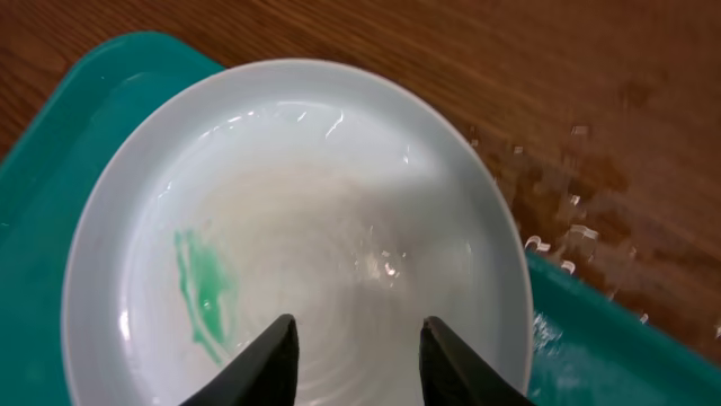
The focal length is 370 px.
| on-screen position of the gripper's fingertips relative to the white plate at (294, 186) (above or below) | below |
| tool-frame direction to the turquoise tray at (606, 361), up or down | down |
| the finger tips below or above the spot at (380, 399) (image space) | above |
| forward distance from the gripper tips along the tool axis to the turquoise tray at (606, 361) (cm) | 2.9 |
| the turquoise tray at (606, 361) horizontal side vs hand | right |
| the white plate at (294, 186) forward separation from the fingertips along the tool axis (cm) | 7.7 |
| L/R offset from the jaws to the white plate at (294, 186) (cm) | 2.8 left |
